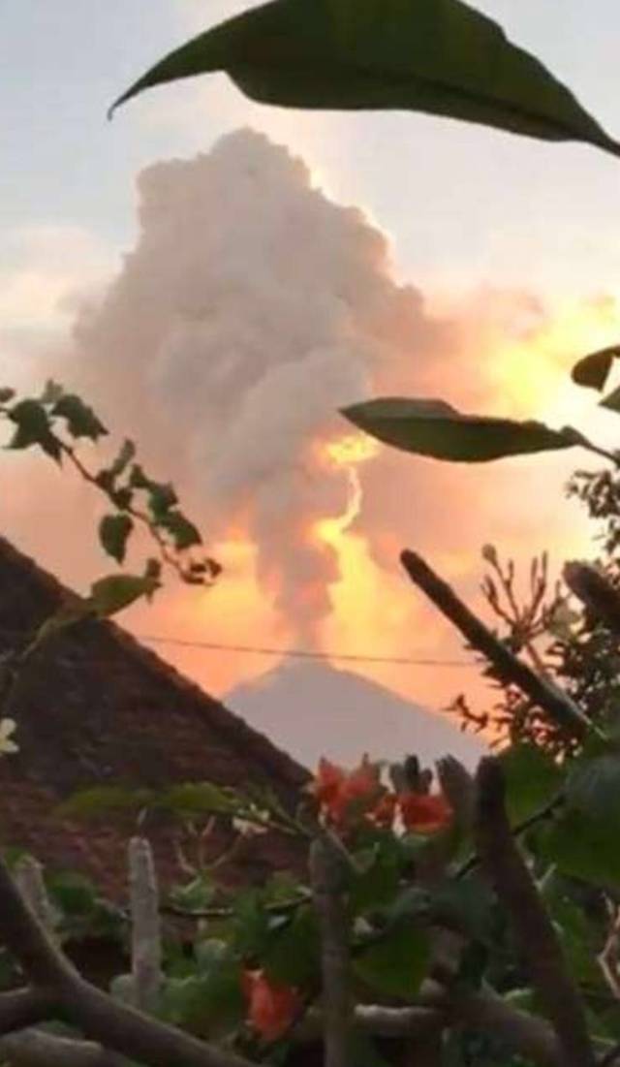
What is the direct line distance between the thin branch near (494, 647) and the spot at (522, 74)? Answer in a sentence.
Measured point to point, the thin branch near (494, 647) and the spot at (522, 74) are 1.9 ft apart.
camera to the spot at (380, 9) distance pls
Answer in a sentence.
The z-distance from the camera to the spot at (380, 9) is 11.2 ft.
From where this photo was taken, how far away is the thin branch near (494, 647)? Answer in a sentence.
The distance from the camera to the thin branch near (494, 647) is 12.0 ft.
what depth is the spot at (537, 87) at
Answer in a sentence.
The picture puts the spot at (537, 87) at a depth of 11.3 ft.
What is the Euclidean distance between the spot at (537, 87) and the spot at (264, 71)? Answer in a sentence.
The Euclidean distance from the spot at (537, 87) to the spot at (264, 71) measures 0.8 ft.
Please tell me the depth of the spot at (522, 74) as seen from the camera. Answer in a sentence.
The range from the camera to the spot at (522, 74) is 11.2 ft.
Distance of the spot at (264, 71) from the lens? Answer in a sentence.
The camera sees the spot at (264, 71) at a depth of 11.2 ft.
